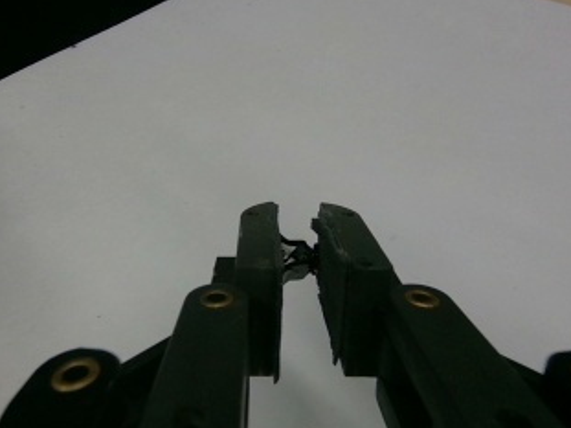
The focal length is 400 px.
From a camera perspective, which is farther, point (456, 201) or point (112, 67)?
point (112, 67)

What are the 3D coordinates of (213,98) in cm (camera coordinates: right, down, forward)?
(-4.1, -6.6, 22.5)

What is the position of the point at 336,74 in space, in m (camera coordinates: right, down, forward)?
(0.030, -0.081, 0.234)

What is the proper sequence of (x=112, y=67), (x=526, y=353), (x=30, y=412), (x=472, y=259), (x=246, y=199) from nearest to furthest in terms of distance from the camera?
(x=30, y=412) < (x=526, y=353) < (x=472, y=259) < (x=246, y=199) < (x=112, y=67)

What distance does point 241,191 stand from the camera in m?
0.183

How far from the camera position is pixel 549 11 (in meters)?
0.265

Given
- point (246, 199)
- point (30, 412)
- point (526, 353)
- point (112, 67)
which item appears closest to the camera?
point (30, 412)

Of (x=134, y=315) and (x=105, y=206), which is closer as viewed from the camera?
(x=134, y=315)

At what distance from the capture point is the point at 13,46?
0.964 ft

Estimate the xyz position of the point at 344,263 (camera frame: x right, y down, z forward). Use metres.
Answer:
(0.011, 0.010, 0.078)

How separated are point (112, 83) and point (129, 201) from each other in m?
0.098

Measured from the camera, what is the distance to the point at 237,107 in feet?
0.721

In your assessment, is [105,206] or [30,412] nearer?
[30,412]

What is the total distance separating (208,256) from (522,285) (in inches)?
4.73

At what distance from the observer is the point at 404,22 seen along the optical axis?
0.265 metres

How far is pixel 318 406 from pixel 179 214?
0.098 m

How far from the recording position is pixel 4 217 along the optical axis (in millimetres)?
178

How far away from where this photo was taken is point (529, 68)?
0.230 metres

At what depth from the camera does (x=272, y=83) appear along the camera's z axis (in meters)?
0.231

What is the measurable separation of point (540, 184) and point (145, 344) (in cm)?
17.7

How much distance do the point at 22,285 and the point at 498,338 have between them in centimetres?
18.2

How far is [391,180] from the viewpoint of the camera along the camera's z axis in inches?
7.25

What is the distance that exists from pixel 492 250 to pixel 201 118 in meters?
0.154
